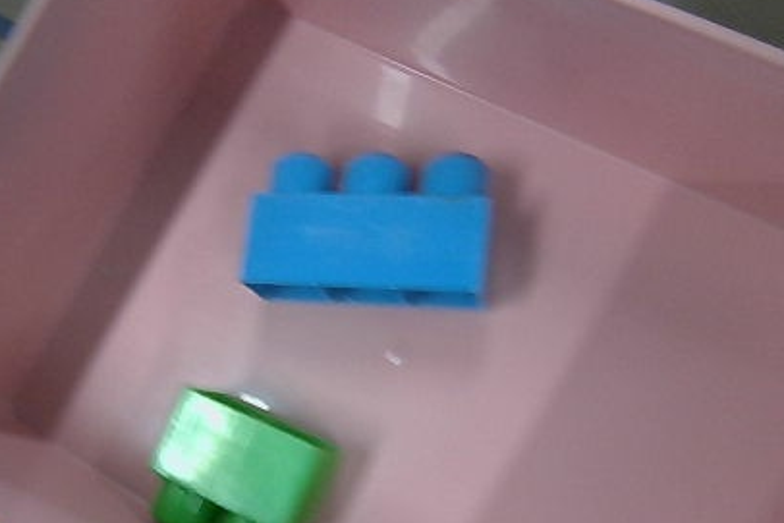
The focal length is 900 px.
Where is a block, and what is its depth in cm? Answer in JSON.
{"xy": [365, 242], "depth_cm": 34.4}
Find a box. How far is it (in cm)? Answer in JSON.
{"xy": [622, 483], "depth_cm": 34.4}
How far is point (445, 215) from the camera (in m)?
0.34
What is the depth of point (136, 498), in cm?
39.4
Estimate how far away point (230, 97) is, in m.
0.40
